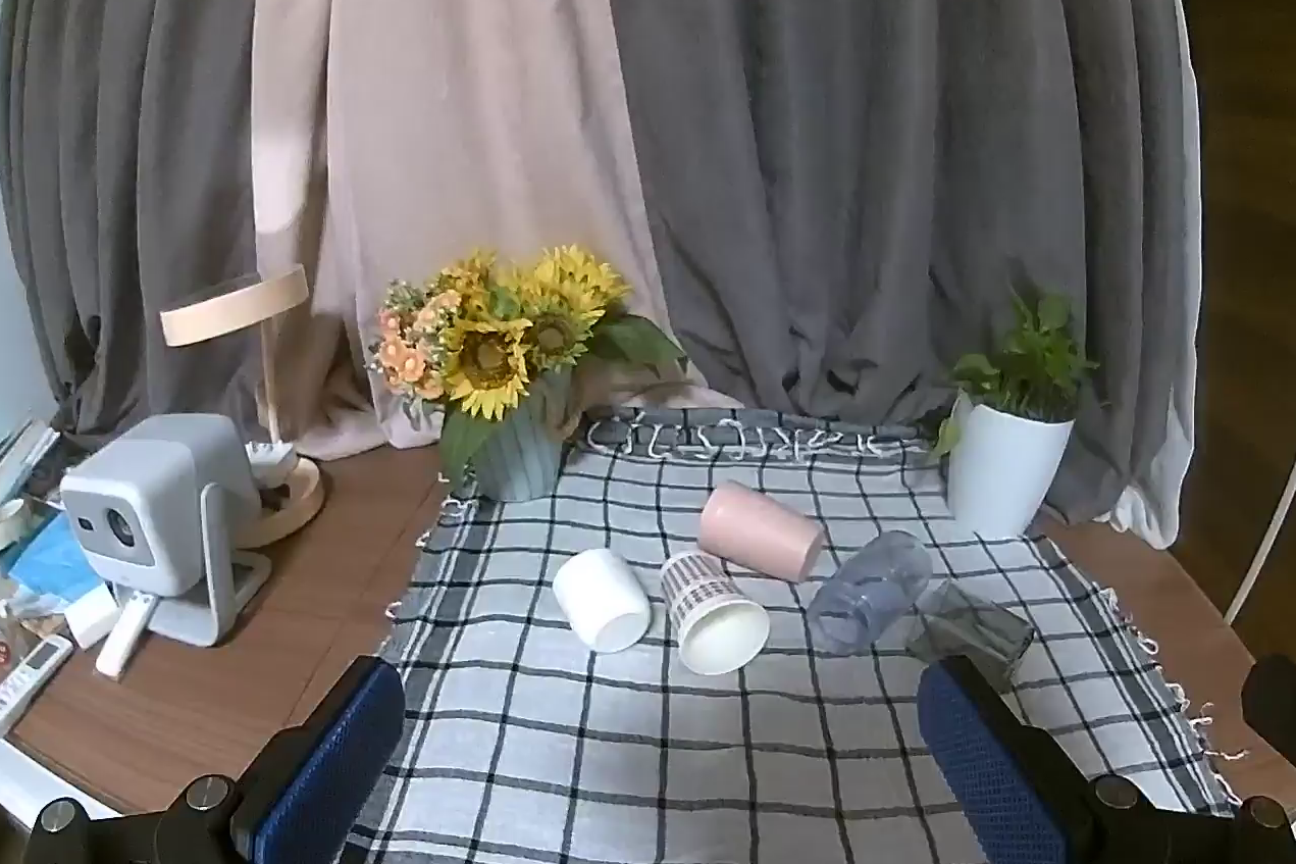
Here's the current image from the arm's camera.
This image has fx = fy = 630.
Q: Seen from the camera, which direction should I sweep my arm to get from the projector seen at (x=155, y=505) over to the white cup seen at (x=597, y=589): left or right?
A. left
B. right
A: B. right
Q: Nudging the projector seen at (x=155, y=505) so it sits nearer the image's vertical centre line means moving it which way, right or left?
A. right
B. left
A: A. right
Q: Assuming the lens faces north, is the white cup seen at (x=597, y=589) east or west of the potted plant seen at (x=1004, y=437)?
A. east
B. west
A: B. west
